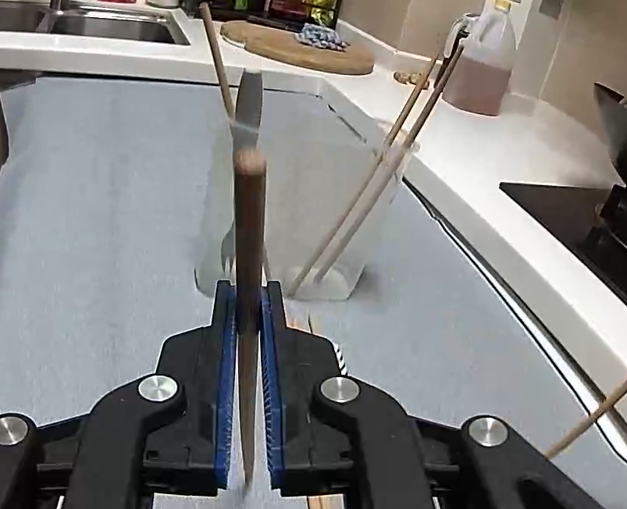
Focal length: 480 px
Okay, the holder located at (325, 198) versus the wooden chopstick located at (251, 258): which one's closer to the camera?
=> The wooden chopstick
Okay, point (446, 214) versus point (31, 224): which one's closer to the camera?
=> Point (31, 224)
Okay, point (27, 367) versus point (582, 388): which one's closer to the camera?
=> Point (27, 367)
Okay, point (27, 360) versus point (194, 348): which one's closer to the camera?
=> Point (194, 348)
